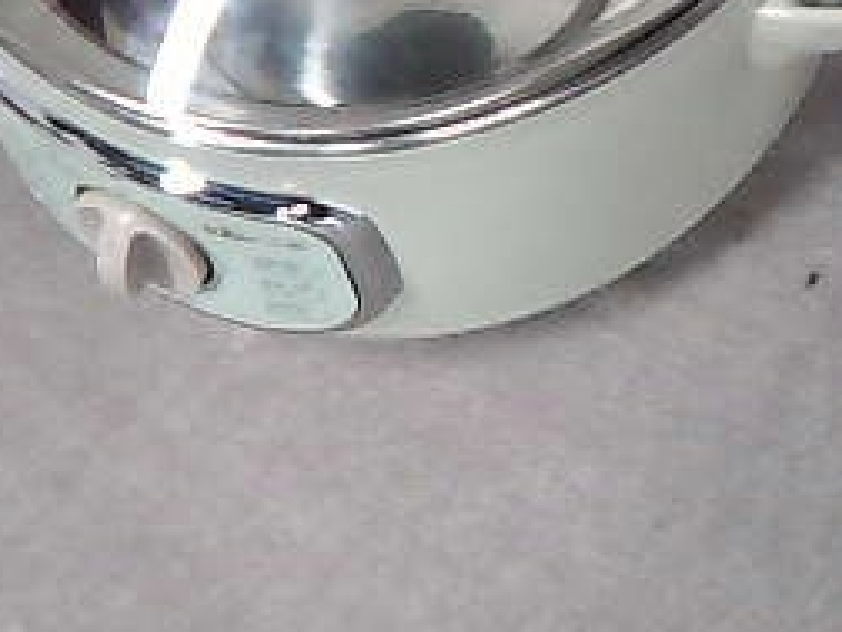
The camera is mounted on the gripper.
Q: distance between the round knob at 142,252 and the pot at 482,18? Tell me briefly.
Best guess: 5.1 in.
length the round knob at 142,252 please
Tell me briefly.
Best guess, 1.4 in.
